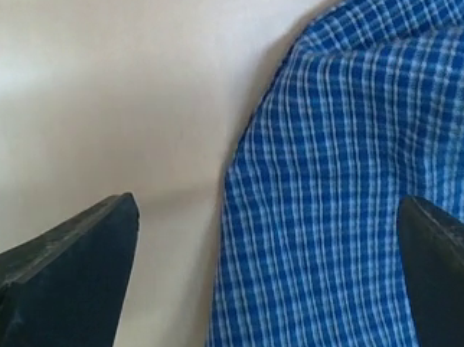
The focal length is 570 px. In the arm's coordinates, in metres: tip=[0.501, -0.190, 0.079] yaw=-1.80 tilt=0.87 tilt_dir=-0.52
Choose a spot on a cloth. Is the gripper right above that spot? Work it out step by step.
Cloth: pixel (407, 92)
Going straight down, the gripper lands at: (225, 182)
Offset right in the picture ≈ 0.049 m
Offset up in the picture ≈ 0.030 m
Picture right, in the arm's axes = (cos(yaw), sin(yaw)) = (cos(-1.80), sin(-1.80)) = (-0.227, -0.974)
Picture up, in the arm's axes = (-sin(yaw), cos(yaw)) = (0.974, -0.227)
Move = offset right × picture right + offset up × picture up = 0.049 × (-0.227, -0.974) + 0.030 × (0.974, -0.227) = (0.018, -0.055) m
Goal = tip + move = (0.501, -0.190) + (0.018, -0.055) = (0.519, -0.245) m
Length of the move = √(0.018² + (-0.055)²) = 0.058 m
Lined up (within 0.02 m)? 0.058 ≥ 0.02, so no
